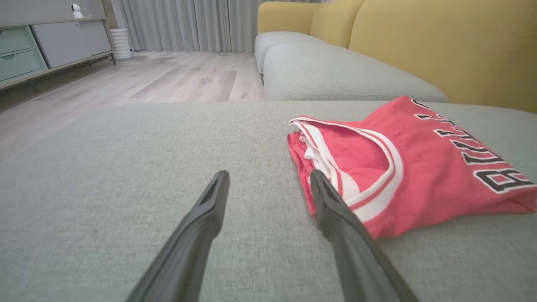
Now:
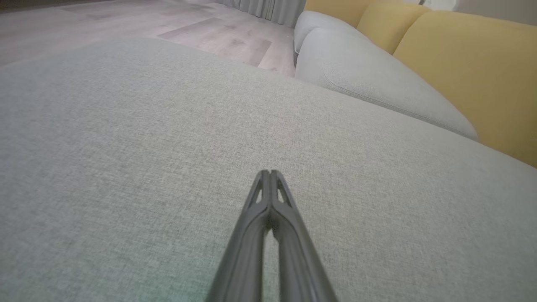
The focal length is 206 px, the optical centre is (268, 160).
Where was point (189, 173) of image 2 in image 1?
[155, 220]
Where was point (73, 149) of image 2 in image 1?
[50, 229]
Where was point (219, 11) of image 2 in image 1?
[182, 58]
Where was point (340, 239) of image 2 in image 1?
[303, 238]
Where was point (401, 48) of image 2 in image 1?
[354, 39]
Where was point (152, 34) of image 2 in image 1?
[125, 98]
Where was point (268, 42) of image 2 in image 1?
[234, 72]
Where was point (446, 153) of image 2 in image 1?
hidden
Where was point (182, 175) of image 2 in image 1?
[148, 224]
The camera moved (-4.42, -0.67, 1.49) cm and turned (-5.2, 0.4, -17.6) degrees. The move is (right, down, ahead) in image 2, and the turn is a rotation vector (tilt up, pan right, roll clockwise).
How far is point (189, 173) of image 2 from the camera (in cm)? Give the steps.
Same point in image 1: (155, 220)
Lens distortion: small
With the camera's turn undone = (155, 220) rotated by (5.2, -0.4, 17.6) degrees = (145, 164)
Disparity in x = 145 - 189 = -44 px
Pixels from centre = 145 - 268 = -123 px
Depth = (focal length * move right - pixels from centre * move ahead) / disparity = (206 * (-4.42) - (-123) * 1.49) / (-44) = (-910.52 - (-183.27)) / (-44) = -727.25 / (-44) = 16.5 cm
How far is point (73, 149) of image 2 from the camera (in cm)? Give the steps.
Same point in image 1: (50, 229)
Lens distortion: too large to triangulate
Estimated depth ≈ 14.8 cm
